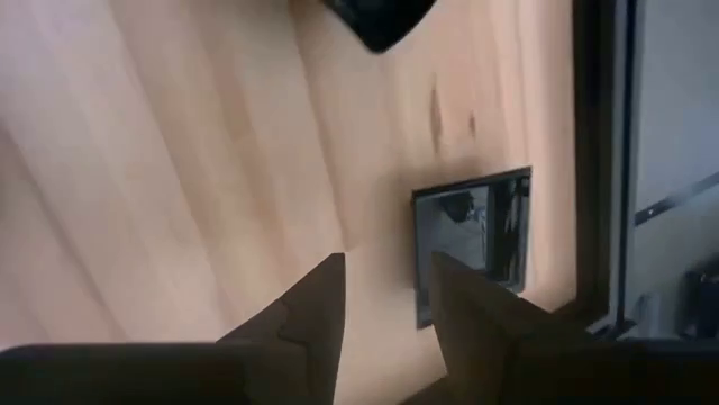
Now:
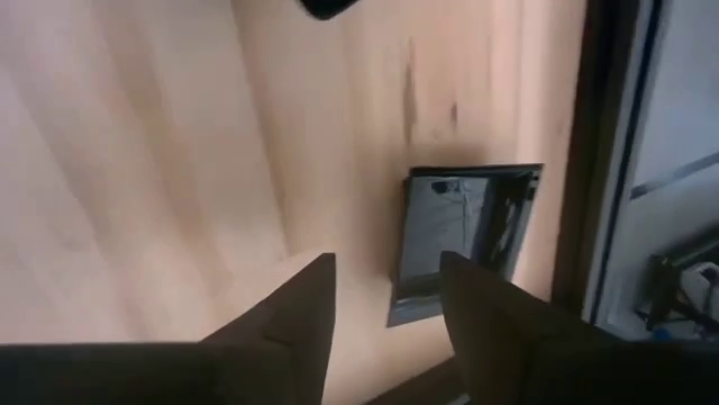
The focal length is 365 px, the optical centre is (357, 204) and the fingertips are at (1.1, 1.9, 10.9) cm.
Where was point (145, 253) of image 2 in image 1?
[234, 246]
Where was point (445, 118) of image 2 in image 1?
[465, 129]
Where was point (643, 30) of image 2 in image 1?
[622, 45]
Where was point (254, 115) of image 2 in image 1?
[317, 135]
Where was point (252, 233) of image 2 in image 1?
[315, 230]
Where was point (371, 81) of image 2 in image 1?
[404, 103]
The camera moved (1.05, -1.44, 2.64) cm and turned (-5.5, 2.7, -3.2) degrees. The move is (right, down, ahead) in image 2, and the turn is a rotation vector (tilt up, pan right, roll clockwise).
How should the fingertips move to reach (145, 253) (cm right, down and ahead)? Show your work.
Match in image 1: (234, 246)
Lens distortion: small
With the camera's turn undone = (234, 246) rotated by (5.5, -2.7, 3.2) degrees = (214, 204)
Parallax in x = 214 − 145 = 69 px
Pixels from centre = 214 − 357 = -143 px
Depth = (focal length × move right − pixels from centre × move ahead) / parallax = (365 × 1.05 − (-143) × 2.64) / 69 = (383.25 − (-377.52)) / 69 = 760.77 / 69 = 11.0 cm
Right of the camera = (x − centre x) × depth / focal length = (145 − 357) × 11.0 / 365 = -6.4 cm
Down from the camera = (y − centre y) × depth / focal length = (253 − 204) × 11.0 / 365 = 1.5 cm
Offset = (right, down, depth) − fingertips = (-6.4, 1.5, 11.0) − (1.1, 1.9, 10.9) = (-7.5, -0.4, 0.1) cm
If I closed now, would that point be between the fingertips? no
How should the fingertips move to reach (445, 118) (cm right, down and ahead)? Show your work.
Match in image 1: (465, 129)
Lens distortion: small
With the camera's turn undone = (465, 129) rotated by (5.5, -2.7, 3.2) degrees = (454, 99)
Parallax in y = 99 − 118 = -19 px
Pixels from centre = 99 − 204 = -105 px
Depth = (focal length × move down − pixels from centre × move ahead) / parallax = (365 × (-1.44) − (-105) × 2.64) / (-19) = (-525.6 − (-277.2)) / (-19) = -248.4 / (-19) = 13.1 cm
Right of the camera = (x − centre x) × depth / focal length = (445 − 357) × 13.1 / 365 = 3.2 cm
Down from the camera = (y − centre y) × depth / focal length = (118 − 204) × 13.1 / 365 = -3.1 cm
Offset = (right, down, depth) − fingertips = (3.2, -3.1, 13.1) − (1.1, 1.9, 10.9) = (2.1, -5.0, 2.2) cm
If I closed now, would that point be between the fingertips? no
